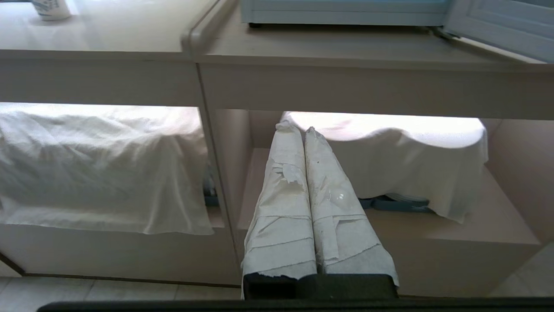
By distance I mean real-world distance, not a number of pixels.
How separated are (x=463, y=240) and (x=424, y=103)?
1.606 feet

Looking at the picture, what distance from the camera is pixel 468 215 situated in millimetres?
812

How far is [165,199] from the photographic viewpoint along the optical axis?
2.519 feet

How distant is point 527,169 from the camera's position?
0.791 metres

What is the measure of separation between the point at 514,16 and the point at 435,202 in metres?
0.478

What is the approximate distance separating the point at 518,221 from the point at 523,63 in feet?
1.934

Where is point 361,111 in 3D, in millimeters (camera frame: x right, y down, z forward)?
(146, -81, 498)

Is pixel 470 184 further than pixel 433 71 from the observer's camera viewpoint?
Yes

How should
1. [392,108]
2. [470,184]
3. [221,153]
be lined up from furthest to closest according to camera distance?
[470,184] → [221,153] → [392,108]

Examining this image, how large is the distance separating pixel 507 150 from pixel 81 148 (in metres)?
1.254

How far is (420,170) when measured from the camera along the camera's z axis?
2.299ft

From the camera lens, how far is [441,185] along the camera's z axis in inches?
27.58

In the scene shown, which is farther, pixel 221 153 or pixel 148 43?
pixel 221 153

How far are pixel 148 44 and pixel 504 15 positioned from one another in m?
0.530

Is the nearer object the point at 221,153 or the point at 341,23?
the point at 341,23

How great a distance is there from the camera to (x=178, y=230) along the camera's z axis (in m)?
0.785

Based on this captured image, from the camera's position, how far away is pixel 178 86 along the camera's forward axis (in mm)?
487

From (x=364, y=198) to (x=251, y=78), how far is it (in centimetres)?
49.2

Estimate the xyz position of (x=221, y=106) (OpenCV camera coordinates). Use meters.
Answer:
(-0.105, -0.091, 0.514)

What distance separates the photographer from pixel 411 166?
696mm

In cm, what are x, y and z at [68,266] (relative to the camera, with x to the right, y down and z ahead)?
(-76.0, 39.6, 100.6)

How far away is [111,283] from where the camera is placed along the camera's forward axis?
1061mm

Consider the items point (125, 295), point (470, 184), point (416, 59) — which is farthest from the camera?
point (125, 295)
